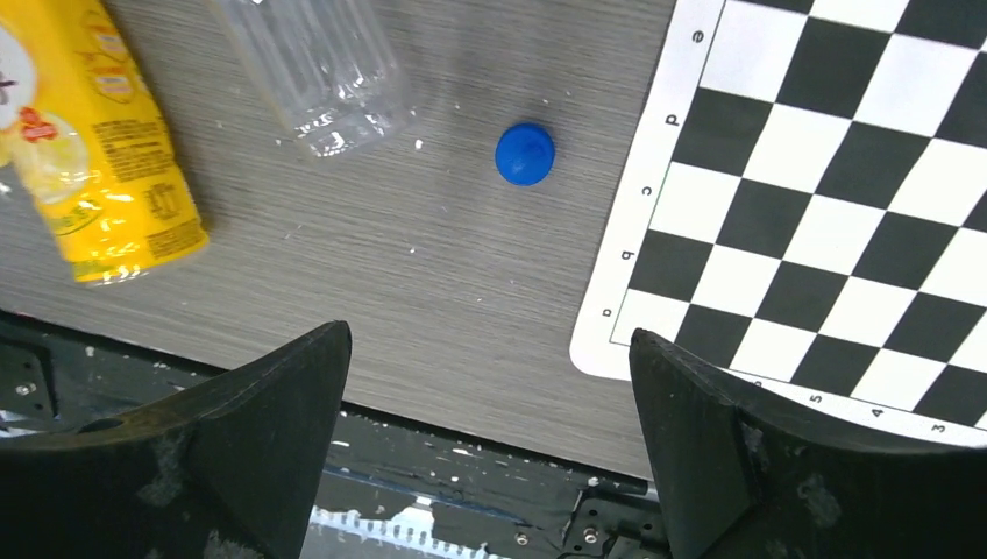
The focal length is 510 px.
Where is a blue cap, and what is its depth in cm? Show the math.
Position in the image: (525, 154)
Edges: (524, 120), (524, 185)
Apparent span = 185 − 120 = 65 px
Real span ≈ 3.2 cm
Depth = focal length × real span ÷ apparent span = 510 × 3.2 ÷ 65 = 25.1 cm
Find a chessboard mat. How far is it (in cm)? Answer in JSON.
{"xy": [838, 199], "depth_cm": 25.1}
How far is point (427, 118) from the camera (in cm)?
26.2
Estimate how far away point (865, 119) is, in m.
0.23
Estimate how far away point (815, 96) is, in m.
0.23
